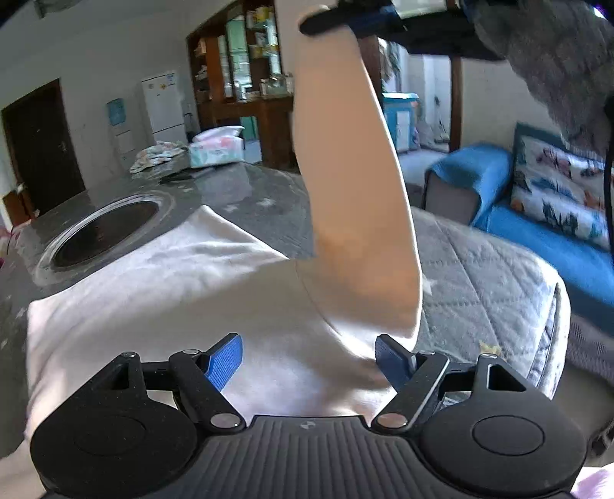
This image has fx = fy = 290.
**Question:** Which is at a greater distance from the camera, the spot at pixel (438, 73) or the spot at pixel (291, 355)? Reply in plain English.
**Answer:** I'd go with the spot at pixel (438, 73).

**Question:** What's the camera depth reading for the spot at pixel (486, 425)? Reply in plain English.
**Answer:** Looks like 5.1 centimetres.

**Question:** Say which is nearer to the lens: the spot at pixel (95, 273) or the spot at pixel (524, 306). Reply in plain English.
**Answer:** The spot at pixel (524, 306) is closest.

